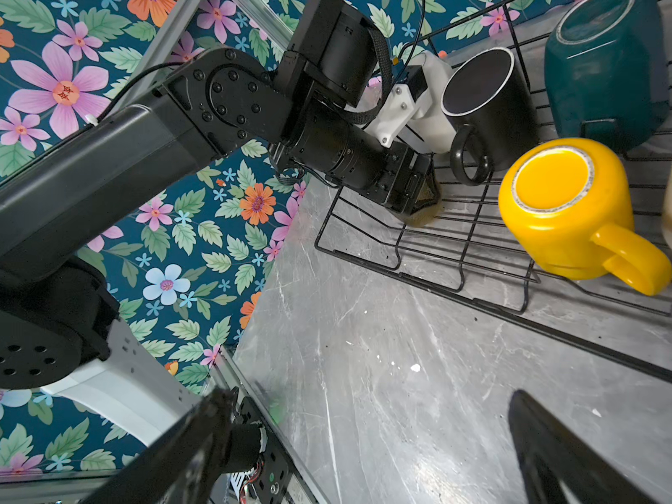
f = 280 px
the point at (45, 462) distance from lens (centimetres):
62
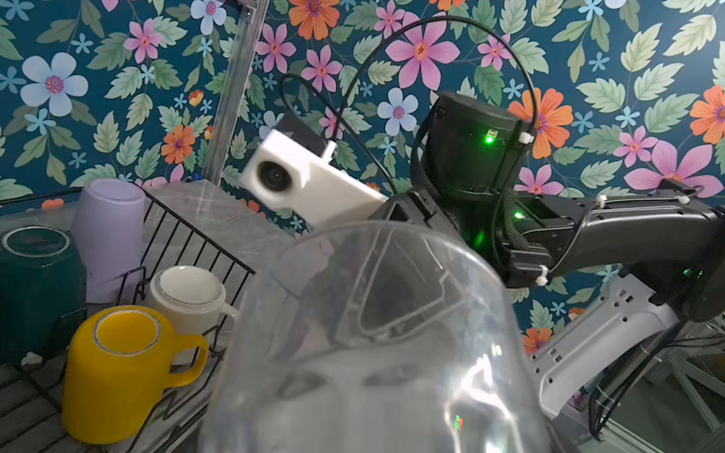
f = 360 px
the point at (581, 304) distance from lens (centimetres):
71
